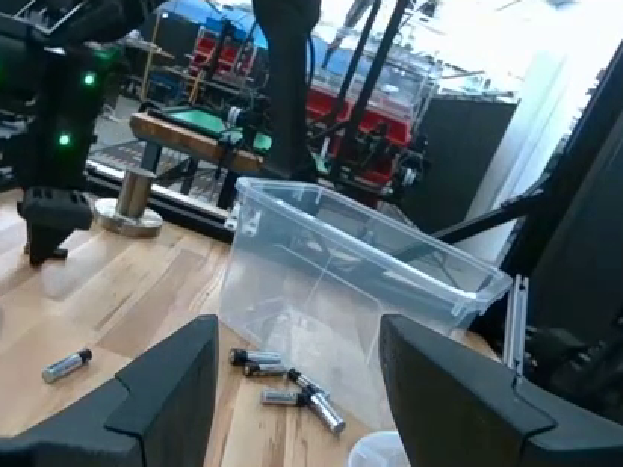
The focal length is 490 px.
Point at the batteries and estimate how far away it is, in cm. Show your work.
Position in the image: (65, 364)
Endpoints: (42, 378), (91, 353)
Size in pixels = sqrt((91 - 42)**2 + (378 - 353)**2) = 55 px
Physical size ~ 4.1 cm
Distance = focal length * physical size / size in pixels = 490 * 4.1 / 55 = 36.5 cm
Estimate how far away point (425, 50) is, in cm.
449.4
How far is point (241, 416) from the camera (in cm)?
39.2
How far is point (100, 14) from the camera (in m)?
0.41
